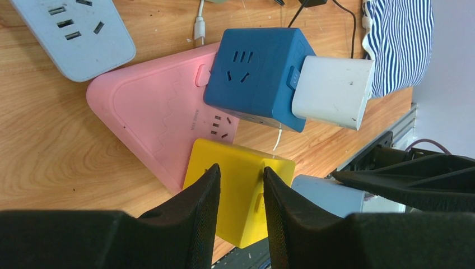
[request] Would the white charger at (332, 94) require a move to the left to line up with the stationary gripper? Format: JSON
[reply] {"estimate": true}
[request] Someone wants to drag the white charger at (332, 94) to the yellow cube at (241, 226). Do they drag it right or left in the picture? Format: JSON
[reply] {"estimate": "left"}
[request] Picture-wise, does getting the yellow cube at (241, 226) to the white charger at (332, 94) require moving it down or up? Format: JSON
[reply] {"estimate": "up"}
